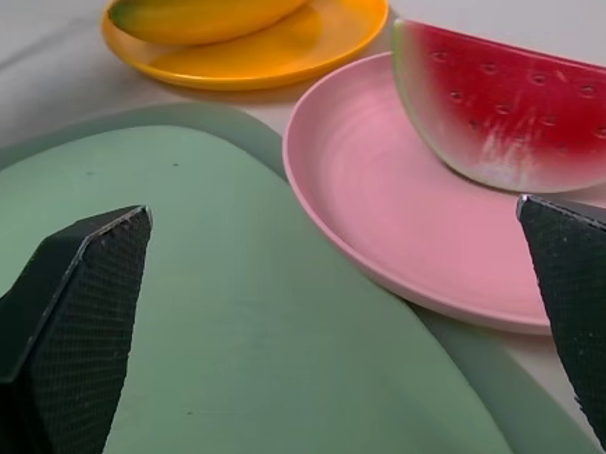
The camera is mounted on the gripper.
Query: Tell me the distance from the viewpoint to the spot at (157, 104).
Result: Roughly 0.311 m.
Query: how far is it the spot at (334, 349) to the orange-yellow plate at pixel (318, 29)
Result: Roughly 0.247 m.
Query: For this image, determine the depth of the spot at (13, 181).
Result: Roughly 0.262 m.
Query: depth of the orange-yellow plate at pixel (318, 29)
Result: Roughly 0.369 m.
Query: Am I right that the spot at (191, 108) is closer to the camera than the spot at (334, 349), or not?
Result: Nope.
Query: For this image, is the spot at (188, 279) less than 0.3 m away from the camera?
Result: Yep.
